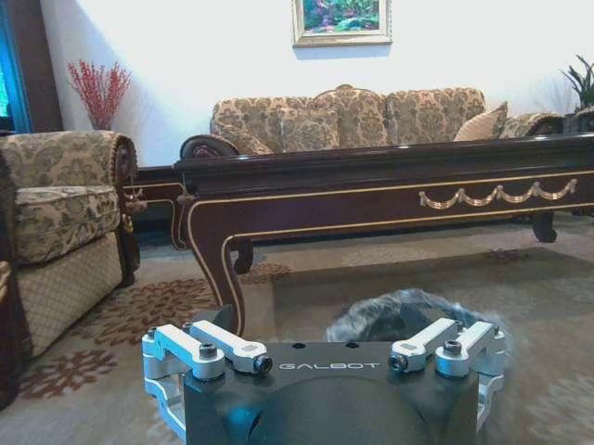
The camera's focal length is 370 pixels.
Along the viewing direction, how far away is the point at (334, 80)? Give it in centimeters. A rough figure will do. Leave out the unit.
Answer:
291
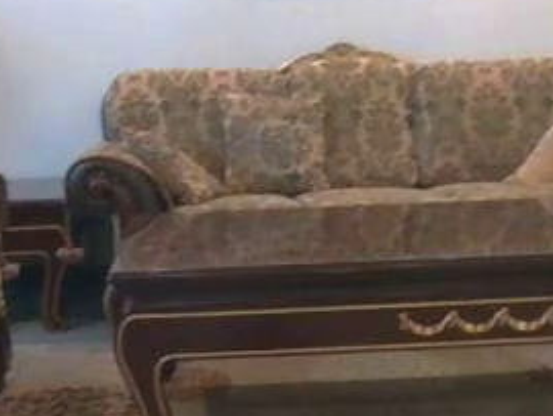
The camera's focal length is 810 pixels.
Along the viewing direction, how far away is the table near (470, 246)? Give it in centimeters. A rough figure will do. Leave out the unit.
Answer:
186
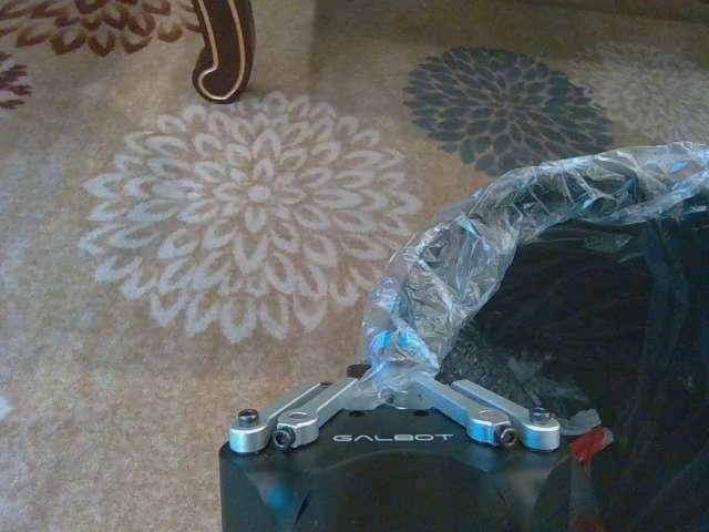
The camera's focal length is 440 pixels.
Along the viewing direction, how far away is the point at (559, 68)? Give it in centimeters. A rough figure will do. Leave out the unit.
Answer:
87
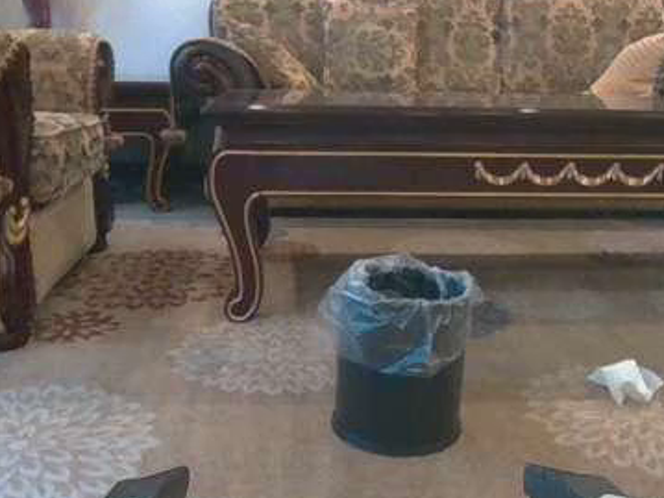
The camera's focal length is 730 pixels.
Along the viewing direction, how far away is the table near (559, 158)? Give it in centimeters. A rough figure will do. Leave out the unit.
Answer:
173
